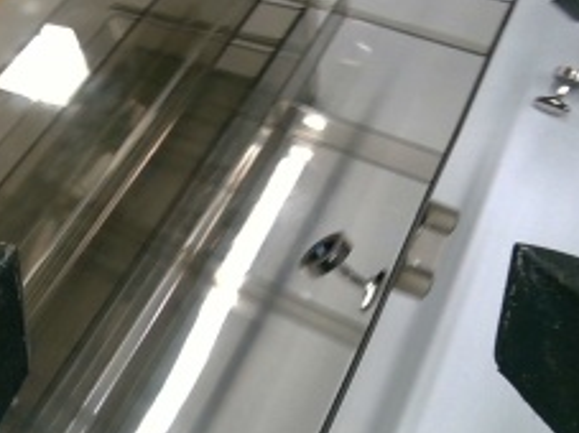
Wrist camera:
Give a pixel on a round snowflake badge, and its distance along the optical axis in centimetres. no round snowflake badge in view
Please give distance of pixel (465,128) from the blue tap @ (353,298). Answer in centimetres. blue tap not visible
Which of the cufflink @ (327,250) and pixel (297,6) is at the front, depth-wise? cufflink @ (327,250)
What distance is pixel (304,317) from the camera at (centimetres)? 25.9
